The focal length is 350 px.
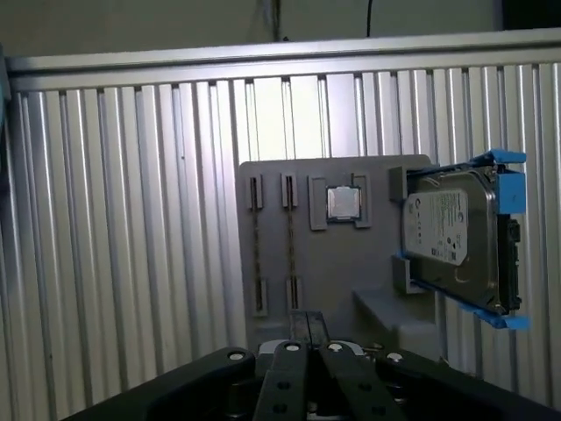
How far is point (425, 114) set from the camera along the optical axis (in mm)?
375

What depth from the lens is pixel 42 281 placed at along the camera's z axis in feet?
1.219

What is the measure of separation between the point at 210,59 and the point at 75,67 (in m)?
0.143

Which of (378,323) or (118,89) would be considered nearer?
(378,323)

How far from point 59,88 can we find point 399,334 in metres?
0.405

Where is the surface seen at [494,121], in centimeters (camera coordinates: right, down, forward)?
(23.5, -10.3, 37.8)

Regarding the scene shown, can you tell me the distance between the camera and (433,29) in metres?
0.435

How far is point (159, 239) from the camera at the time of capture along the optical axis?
372mm

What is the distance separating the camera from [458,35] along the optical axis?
370mm

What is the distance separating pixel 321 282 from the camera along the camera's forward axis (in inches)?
14.57

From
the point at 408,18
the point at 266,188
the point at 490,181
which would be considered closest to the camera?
the point at 490,181

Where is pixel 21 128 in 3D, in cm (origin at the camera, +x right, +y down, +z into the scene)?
(-27.6, -9.2, 36.4)

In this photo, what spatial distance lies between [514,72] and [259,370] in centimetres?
42.8

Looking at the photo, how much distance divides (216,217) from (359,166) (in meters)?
0.162

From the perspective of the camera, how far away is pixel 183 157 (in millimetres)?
371

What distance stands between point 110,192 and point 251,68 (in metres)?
0.200

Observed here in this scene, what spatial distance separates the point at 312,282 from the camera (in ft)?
1.215

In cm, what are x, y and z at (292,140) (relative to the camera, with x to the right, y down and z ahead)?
(1.2, -7.9, 37.2)

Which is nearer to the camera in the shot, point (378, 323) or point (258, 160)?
point (378, 323)

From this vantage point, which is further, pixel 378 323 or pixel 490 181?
pixel 378 323

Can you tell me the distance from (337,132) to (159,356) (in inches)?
12.22

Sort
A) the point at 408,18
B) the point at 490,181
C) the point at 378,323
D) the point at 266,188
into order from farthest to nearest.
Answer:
the point at 408,18, the point at 266,188, the point at 378,323, the point at 490,181

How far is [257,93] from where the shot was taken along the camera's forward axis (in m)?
0.369
